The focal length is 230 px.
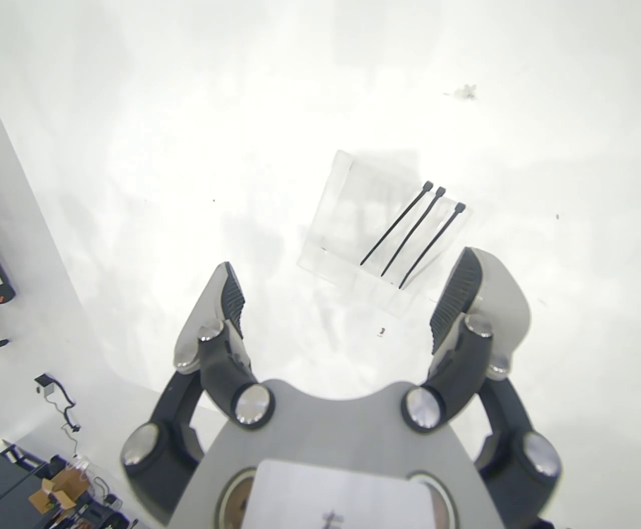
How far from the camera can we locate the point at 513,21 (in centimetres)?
13.4

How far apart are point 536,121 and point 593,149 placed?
3.9 cm

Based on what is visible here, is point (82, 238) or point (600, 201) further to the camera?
point (82, 238)

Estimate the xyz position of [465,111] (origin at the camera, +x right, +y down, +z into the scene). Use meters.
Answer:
(0.087, -0.093, 0.153)

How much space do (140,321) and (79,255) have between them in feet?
0.399

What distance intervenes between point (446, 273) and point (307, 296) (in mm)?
136

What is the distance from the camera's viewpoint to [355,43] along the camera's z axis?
0.159 metres

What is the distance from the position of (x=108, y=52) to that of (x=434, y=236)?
13.54 inches

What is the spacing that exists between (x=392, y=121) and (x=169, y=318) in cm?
35.9

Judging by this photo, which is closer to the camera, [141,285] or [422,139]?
[422,139]

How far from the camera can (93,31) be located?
20.6cm

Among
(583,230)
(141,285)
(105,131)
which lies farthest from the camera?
(141,285)

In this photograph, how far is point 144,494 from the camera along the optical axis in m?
0.069

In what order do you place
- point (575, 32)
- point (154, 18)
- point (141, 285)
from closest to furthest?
point (575, 32), point (154, 18), point (141, 285)

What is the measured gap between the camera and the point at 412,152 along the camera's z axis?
0.169 m

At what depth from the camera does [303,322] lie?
246mm

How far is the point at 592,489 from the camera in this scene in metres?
0.214

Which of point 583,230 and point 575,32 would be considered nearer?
point 575,32

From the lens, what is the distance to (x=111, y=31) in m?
0.202

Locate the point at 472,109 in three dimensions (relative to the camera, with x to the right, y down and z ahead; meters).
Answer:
(0.090, -0.094, 0.152)

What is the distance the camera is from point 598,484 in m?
0.211

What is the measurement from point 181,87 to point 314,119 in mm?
130

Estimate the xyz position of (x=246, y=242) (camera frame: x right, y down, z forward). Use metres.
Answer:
(-0.098, -0.005, 0.234)
